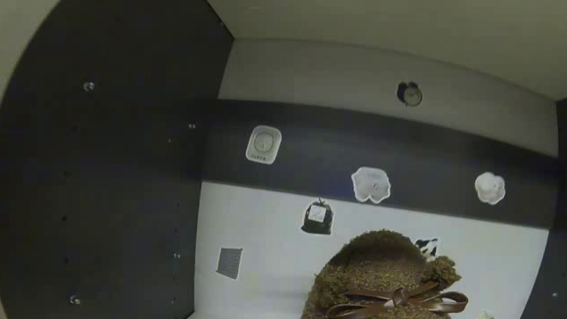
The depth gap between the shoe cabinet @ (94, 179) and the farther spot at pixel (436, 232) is 12.3 cm.
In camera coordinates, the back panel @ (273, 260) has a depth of 30.6 cm.
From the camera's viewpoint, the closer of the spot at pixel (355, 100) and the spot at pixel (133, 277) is the spot at pixel (133, 277).
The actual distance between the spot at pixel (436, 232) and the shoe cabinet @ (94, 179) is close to 33.3 cm.
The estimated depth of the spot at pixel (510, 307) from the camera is 25.9 cm.
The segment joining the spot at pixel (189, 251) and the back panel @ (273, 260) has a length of 10.1 cm.
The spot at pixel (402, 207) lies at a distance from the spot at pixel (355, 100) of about 14.6 cm.
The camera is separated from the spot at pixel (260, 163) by 31.8 cm.
